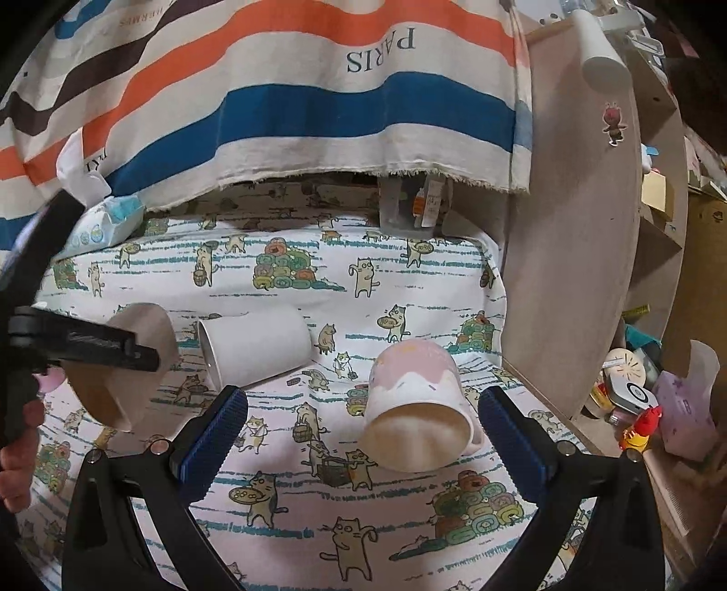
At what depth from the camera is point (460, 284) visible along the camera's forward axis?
0.37 metres

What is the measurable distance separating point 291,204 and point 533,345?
1.399ft

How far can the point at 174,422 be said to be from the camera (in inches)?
8.30

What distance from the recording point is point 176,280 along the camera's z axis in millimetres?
289

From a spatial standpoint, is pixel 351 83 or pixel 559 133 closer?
pixel 559 133

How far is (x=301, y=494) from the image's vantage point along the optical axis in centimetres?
16.6

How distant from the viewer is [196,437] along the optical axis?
0.227 ft

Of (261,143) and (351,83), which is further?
(351,83)

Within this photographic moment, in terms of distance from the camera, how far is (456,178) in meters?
0.26

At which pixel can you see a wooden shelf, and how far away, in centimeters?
(577,255), 23.8 centimeters

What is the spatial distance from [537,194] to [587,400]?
259 millimetres

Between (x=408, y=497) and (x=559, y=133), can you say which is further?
(x=559, y=133)

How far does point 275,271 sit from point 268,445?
0.632 feet

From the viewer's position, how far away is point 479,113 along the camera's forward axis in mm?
237

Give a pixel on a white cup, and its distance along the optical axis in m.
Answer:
(254, 346), 0.255 m

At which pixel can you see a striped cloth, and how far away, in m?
(295, 91), 0.232 m

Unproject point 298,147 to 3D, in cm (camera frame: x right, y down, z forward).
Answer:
(-7.2, -17.5, 26.7)

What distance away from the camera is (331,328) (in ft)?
1.19

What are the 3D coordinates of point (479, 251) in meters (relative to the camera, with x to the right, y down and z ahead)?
(0.164, -0.078, 0.368)

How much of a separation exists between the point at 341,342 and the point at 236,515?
260 mm

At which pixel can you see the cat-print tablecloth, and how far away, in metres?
[317, 273], 0.326 metres
